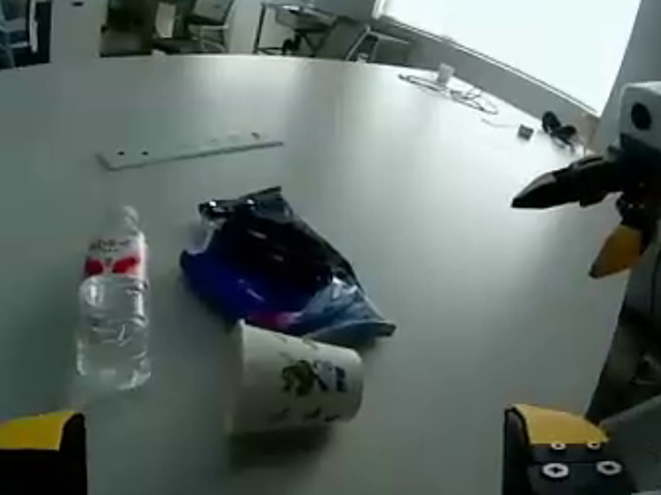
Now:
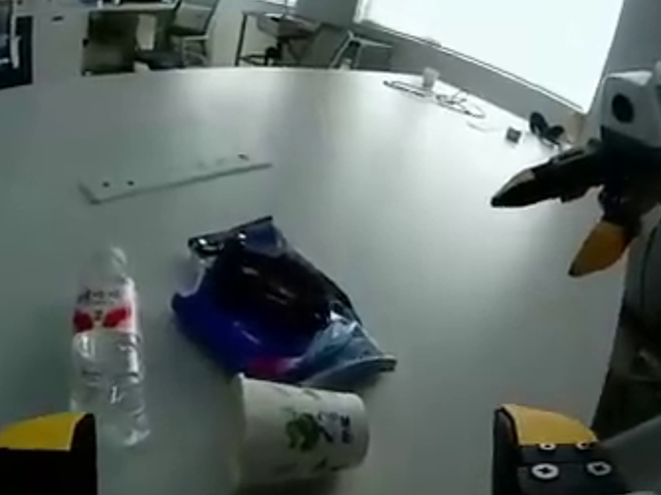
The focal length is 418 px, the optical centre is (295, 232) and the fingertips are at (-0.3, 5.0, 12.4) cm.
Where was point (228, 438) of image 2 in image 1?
[226, 383]
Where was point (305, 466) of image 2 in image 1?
[299, 413]
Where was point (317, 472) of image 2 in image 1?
[311, 420]
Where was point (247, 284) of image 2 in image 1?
[254, 245]
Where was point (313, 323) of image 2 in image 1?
[315, 284]
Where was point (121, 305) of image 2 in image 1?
[131, 254]
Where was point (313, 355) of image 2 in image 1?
[314, 312]
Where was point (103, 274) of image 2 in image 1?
[115, 228]
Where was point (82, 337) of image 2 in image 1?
[90, 283]
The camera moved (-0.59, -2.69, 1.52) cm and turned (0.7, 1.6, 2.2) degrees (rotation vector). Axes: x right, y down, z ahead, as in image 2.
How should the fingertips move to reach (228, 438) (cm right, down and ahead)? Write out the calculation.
Same point in image 1: (226, 383)
Lens distortion: too large to triangulate
Depth by eye ≈ 26.5 cm
Right of the camera ≈ -4.7 cm
Down from the camera ≈ 14.4 cm
Offset = (right, down, depth) - fingertips = (-4.7, 14.4, 26.5) - (-0.3, 5.0, 12.4) = (-4.4, 9.4, 14.1) cm
Would closing now pinch that exact spot? no
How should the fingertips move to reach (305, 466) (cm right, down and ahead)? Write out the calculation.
Same point in image 1: (299, 413)
Lens distortion: too large to triangulate
Depth by eye ≈ 22.2 cm
Right of the camera ≈ 0.6 cm
Down from the camera ≈ 14.0 cm
Offset = (right, down, depth) - fingertips = (0.6, 14.0, 22.2) - (-0.3, 5.0, 12.4) = (0.9, 9.0, 9.8) cm
Would closing now pinch that exact spot? no
